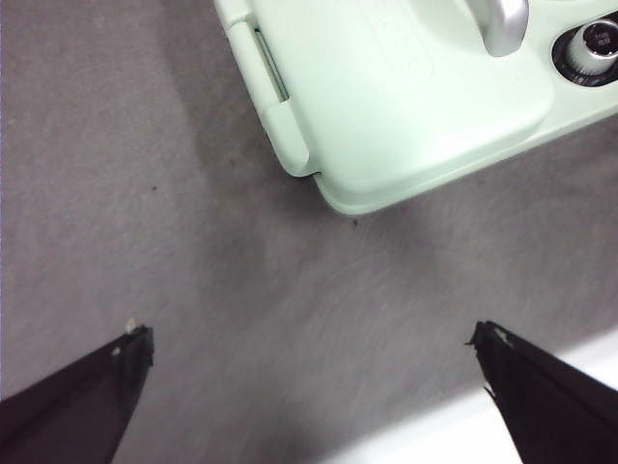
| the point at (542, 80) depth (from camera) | 29.2 cm |
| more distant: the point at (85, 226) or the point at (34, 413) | the point at (85, 226) |
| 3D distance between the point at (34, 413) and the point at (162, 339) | 29.7 cm |
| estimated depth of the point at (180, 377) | 35.3 cm |
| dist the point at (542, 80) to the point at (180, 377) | 34.3 cm |
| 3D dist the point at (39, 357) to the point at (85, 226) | 11.4 cm |
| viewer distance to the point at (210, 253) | 37.7 cm |
